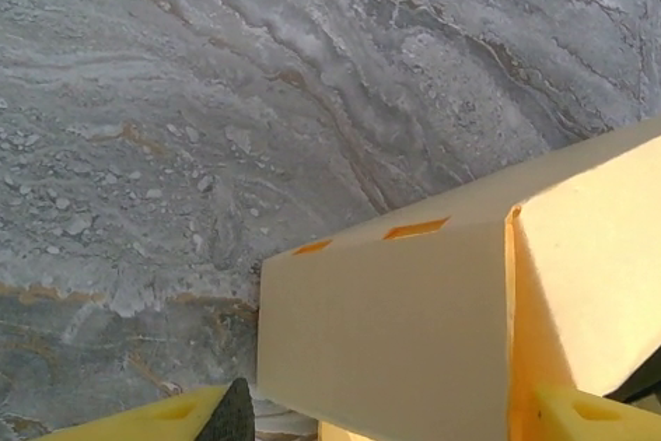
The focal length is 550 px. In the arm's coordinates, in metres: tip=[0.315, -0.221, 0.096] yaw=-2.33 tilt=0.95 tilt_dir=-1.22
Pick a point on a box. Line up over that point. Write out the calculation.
Box: at (395, 321)
Where the gripper would land: (231, 418)
Offset right in the image ≈ 0.011 m
Offset up in the image ≈ 0.019 m
Image right, in the arm's axes = (cos(yaw), sin(yaw)) = (cos(-2.33), sin(-2.33)) = (-0.688, -0.725)
Image up, in the arm's axes = (-sin(yaw), cos(yaw)) = (0.725, -0.688)
Move = offset right · image right + offset up · image up = 0.011 · (-0.688, -0.725) + 0.019 · (0.725, -0.688) = (0.006, -0.021) m
Target = tip + move = (0.315, -0.221) + (0.006, -0.021) = (0.321, -0.242) m
Distance to move = √(0.006² + (-0.021)²) = 0.022 m
Lined up before the move (within 0.02 m)? 0.022 ≥ 0.02, so no
